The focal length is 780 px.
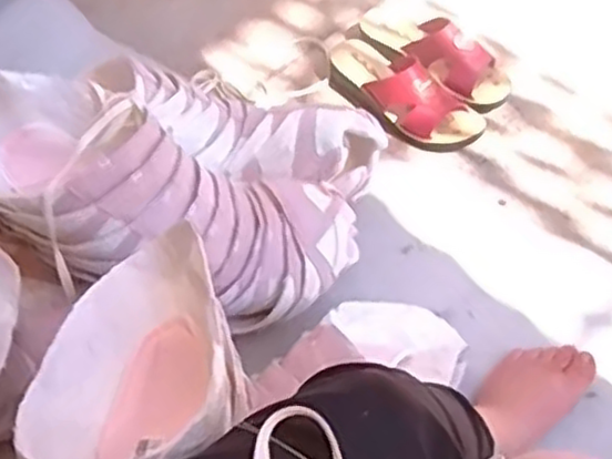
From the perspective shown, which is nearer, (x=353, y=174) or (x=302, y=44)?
(x=353, y=174)

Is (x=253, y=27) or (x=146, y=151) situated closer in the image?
(x=146, y=151)

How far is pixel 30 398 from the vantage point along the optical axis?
514mm

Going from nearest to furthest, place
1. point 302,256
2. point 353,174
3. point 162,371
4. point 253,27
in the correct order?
point 162,371
point 302,256
point 353,174
point 253,27

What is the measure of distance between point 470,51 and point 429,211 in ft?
0.71

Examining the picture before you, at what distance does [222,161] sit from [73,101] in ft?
0.54

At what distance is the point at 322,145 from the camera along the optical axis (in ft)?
2.75

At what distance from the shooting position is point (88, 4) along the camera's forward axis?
3.894 feet

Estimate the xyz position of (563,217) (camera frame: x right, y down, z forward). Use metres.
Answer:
(0.314, -0.014, 0.944)

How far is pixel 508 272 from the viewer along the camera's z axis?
0.92 meters

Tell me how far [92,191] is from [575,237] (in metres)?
0.56

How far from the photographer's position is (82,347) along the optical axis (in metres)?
0.55

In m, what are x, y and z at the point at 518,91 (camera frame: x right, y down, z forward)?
(0.296, -0.192, 1.081)

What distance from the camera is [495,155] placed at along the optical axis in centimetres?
99.4

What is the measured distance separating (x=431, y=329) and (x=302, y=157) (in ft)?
0.74

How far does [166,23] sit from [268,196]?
506mm

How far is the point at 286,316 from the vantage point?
31.56 inches

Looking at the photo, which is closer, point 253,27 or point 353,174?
point 353,174

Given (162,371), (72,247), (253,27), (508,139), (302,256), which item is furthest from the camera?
(253,27)

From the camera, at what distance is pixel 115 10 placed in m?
1.20

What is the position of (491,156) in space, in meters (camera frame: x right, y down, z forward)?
(0.238, -0.093, 0.994)

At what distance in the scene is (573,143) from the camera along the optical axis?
3.286 feet

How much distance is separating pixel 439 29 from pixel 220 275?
1.533 ft
